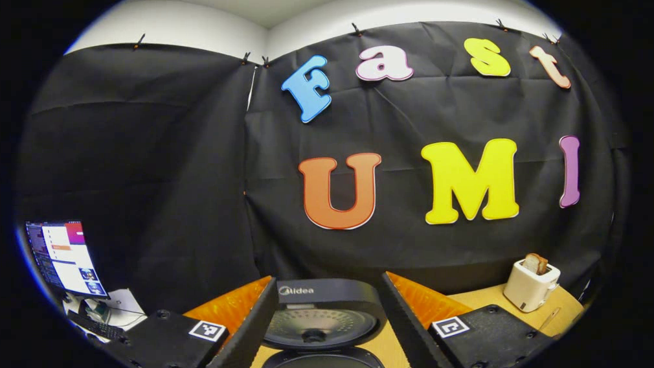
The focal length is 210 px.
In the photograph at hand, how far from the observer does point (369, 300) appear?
0.180m

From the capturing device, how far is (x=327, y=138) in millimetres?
746

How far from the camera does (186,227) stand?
66.8 cm

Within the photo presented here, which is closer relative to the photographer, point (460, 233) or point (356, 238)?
point (460, 233)

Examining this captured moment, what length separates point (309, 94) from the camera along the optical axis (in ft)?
2.525

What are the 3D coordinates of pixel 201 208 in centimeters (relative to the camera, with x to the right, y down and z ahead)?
(-50.8, 11.0, 72.5)

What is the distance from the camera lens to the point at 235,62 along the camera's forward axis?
0.810 m

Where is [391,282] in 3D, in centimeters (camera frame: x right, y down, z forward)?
(4.5, 7.7, 12.3)

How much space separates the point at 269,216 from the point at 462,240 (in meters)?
0.711

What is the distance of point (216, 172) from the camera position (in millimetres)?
785

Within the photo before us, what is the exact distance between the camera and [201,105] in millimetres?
716

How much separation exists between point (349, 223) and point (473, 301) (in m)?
0.569

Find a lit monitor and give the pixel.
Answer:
(65,258)

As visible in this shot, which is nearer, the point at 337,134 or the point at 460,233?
the point at 460,233

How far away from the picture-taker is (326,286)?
185mm

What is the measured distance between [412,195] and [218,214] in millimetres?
747

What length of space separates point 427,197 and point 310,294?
1.755 feet

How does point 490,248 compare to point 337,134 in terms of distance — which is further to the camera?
point 337,134
